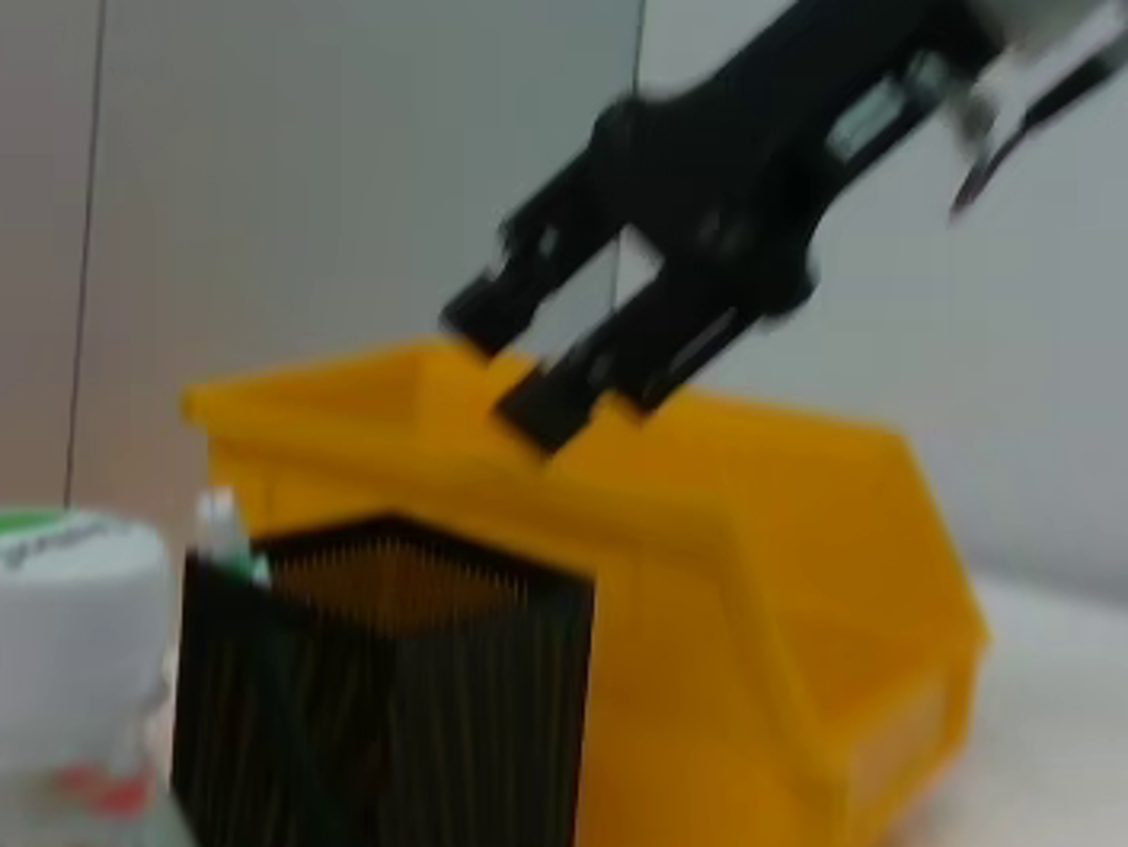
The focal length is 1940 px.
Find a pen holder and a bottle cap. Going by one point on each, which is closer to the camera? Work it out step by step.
Pen holder: pixel (375, 704), depth ≈ 42.2 cm
Bottle cap: pixel (36, 612), depth ≈ 22.4 cm
Depths: 22.4 < 42.2
Answer: bottle cap
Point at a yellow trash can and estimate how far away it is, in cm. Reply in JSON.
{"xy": [739, 676], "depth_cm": 51.1}
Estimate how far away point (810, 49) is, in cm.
45.4
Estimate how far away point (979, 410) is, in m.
0.915
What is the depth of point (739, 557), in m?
0.505
